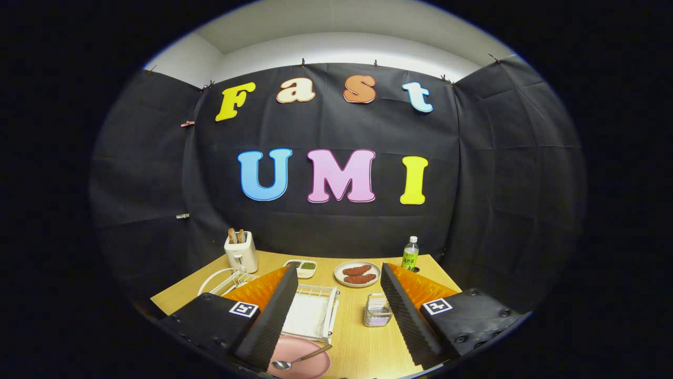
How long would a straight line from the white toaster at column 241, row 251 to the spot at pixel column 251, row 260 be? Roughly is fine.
Around 7 centimetres
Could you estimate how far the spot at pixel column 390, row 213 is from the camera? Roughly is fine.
Around 90 centimetres
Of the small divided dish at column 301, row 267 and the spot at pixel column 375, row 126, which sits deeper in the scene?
The spot at pixel column 375, row 126
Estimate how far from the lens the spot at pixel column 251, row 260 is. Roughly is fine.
Around 61 centimetres
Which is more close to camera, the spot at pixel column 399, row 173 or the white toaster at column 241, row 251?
The white toaster at column 241, row 251
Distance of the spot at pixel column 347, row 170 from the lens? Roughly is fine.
Around 87 centimetres
